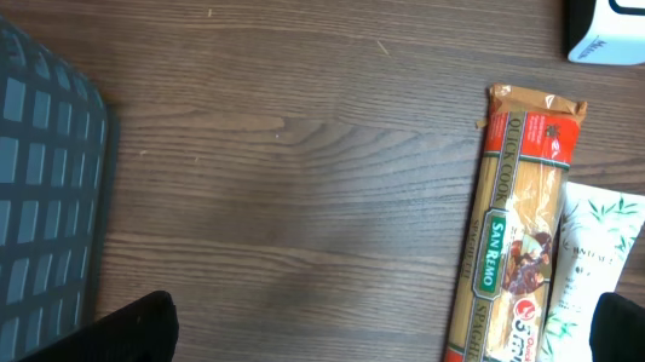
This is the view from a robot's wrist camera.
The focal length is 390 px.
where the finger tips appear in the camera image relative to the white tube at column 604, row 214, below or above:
below
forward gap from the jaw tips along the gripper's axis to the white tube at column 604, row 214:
9 inches
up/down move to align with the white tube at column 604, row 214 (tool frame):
down 5 inches
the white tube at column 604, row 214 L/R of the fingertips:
right
